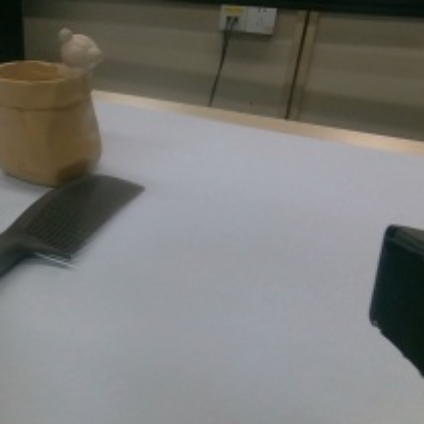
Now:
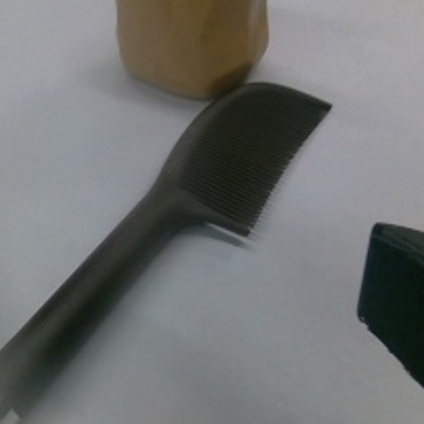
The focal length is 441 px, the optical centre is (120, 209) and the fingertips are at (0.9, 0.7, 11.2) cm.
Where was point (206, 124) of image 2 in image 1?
[52, 197]
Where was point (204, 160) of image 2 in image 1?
[46, 217]
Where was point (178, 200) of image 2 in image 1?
[22, 240]
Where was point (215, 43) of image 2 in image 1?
[57, 144]
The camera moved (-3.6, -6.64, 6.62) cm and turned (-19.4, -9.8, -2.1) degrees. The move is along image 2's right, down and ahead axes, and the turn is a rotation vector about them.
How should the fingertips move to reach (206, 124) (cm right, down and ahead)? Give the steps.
In image 1: (52, 197)
Lens distortion: small
Without the rotation = (52, 197) rotated by (19.4, 9.8, 2.1) degrees = (130, 40)
Disparity in y = 40 - 124 = -84 px
Pixels from centre = 40 - 209 = -169 px
Depth = (focal length * move down - pixels from centre * move ahead) / disparity = (441 * (-6.64) - (-169) * 6.62) / (-84) = (-2928.24 - (-1118.78)) / (-84) = -1809.46 / (-84) = 21.5 cm
Right of the camera = (x - centre x) * depth / focal length = (206 - 120) * 21.5 / 441 = 4.2 cm
Down from the camera = (y - centre y) * depth / focal length = (124 - 209) * 21.5 / 441 = -4.1 cm
Offset = (right, down, depth) - fingertips = (4.2, -4.1, 21.5) - (0.9, 0.7, 11.2) = (3.3, -4.8, 10.3) cm
If I closed now, would that point be between the fingertips? no
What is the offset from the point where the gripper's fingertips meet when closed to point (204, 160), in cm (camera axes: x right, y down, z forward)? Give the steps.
In image 1: (46, 217)
Lens distortion: small
Without the rotation = (46, 217) rotated by (19.4, 9.8, 2.1) degrees = (124, 62)
Disparity in y = 62 - 160 = -98 px
Pixels from centre = 62 - 209 = -147 px
Depth = (focal length * move down - pixels from centre * move ahead) / disparity = (441 * (-6.64) - (-147) * 6.62) / (-98) = (-2928.24 - (-973.14)) / (-98) = -1955.1 / (-98) = 19.9 cm
Right of the camera = (x - centre x) * depth / focal length = (204 - 120) * 19.9 / 441 = 3.8 cm
Down from the camera = (y - centre y) * depth / focal length = (160 - 209) * 19.9 / 441 = -2.2 cm
Offset = (right, down, depth) - fingertips = (3.8, -2.2, 19.9) - (0.9, 0.7, 11.2) = (2.9, -2.9, 8.7) cm
If I closed now, would that point be between the fingertips? no
